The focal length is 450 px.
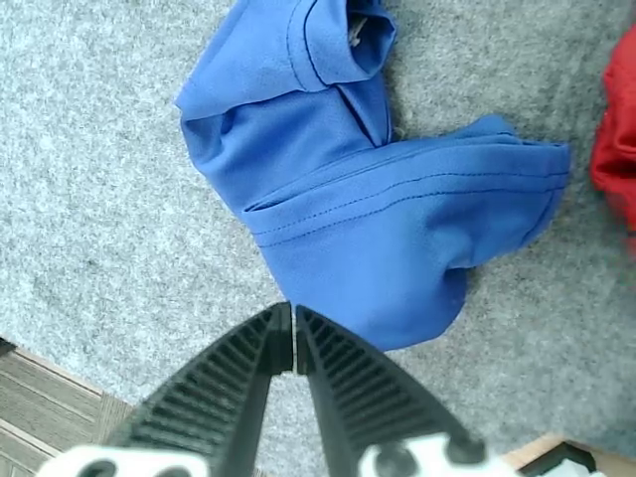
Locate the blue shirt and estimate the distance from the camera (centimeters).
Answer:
(388,220), 18.0 centimeters

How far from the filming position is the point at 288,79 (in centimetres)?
18.0

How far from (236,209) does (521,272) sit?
14.1 centimetres

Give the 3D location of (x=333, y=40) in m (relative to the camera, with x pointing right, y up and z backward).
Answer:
(0.007, 0.074, -0.167)

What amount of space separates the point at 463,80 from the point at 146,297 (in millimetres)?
213

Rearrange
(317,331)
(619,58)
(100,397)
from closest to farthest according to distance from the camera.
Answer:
(317,331) < (619,58) < (100,397)

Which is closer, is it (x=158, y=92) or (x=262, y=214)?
(x=262, y=214)

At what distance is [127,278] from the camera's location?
0.901 ft

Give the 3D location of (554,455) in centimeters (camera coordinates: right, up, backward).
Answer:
(11.6, -10.6, -21.9)

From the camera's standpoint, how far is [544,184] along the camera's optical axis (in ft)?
0.586

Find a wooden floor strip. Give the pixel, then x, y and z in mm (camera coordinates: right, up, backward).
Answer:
(40,418), at (-727, -474, -1183)

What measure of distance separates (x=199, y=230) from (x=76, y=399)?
44.37 inches

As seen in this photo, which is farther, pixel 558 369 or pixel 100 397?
pixel 100 397

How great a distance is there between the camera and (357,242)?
0.190 meters

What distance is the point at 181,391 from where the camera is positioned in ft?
0.308

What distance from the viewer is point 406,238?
175mm

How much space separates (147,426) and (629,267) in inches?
8.23

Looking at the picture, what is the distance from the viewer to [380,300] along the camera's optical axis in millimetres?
184

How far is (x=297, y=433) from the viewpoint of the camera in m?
0.256
